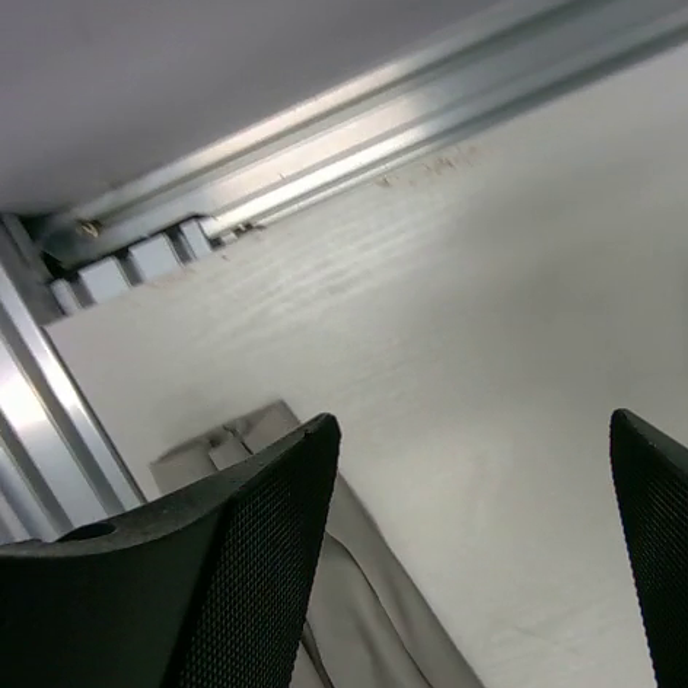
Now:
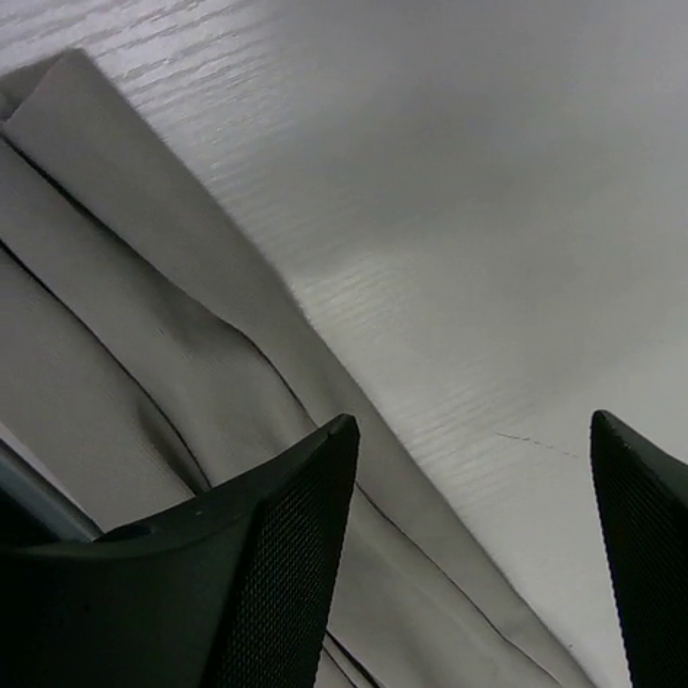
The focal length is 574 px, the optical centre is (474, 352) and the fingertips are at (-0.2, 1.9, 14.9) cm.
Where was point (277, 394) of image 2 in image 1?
[359, 584]
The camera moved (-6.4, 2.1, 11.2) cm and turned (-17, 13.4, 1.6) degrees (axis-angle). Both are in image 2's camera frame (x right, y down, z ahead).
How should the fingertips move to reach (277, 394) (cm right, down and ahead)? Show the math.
In image 1: (359, 584)
Lens distortion: small
Corrected for the turn = (359, 584) rotated by (17, -13.4, -1.6) degrees = (228, 416)
Shift in x = 228 - 277 = -49 px
Pixels from centre = 228 - 474 = -246 px
Depth = (focal length * move right - pixels from centre * move ahead) / shift = (574 * (-6.4) - (-246) * 11.2) / (-49) = (-3673.6 - (-2755.2)) / (-49) = -918.4 / (-49) = 18.7 cm
Right of the camera = (x - centre x) * depth / focal length = (277 - 474) * 18.7 / 574 = -6.4 cm
Down from the camera = (y - centre y) * depth / focal length = (394 - 352) * 18.7 / 574 = 1.4 cm
From the fingertips = (right, down, depth) - fingertips = (-6.4, 1.4, 18.7) - (-0.2, 1.9, 14.9) = (-6.2, -0.5, 3.8) cm
Between the fingers? no
